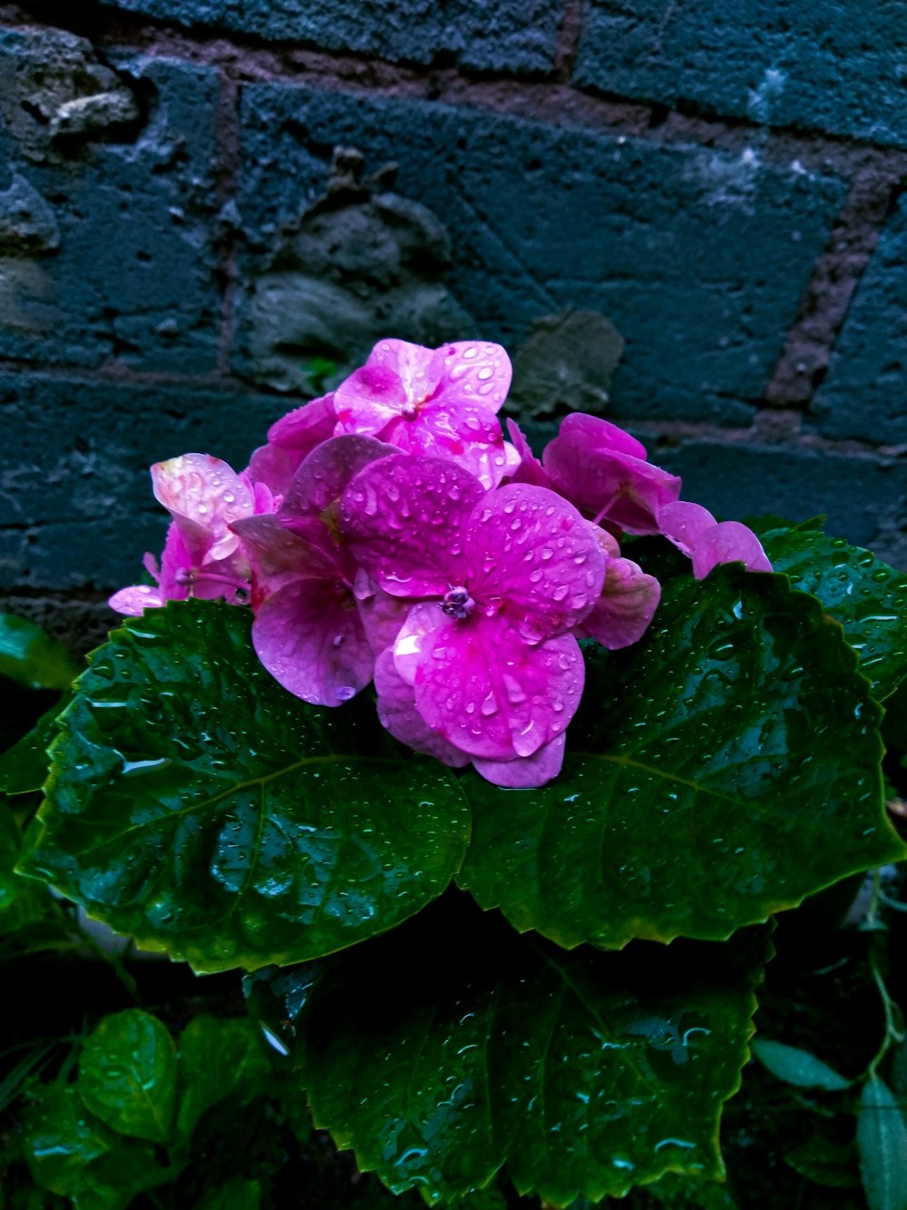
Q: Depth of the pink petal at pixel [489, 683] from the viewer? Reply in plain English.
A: The camera is 18.4 centimeters from the pink petal at pixel [489, 683].
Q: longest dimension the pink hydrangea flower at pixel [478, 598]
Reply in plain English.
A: It comes to about 5.8 centimeters.
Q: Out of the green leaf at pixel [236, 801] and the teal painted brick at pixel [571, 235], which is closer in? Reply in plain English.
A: The nearer one is the green leaf.
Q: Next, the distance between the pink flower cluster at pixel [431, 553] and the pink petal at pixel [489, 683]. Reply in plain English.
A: About 2.7 centimeters.
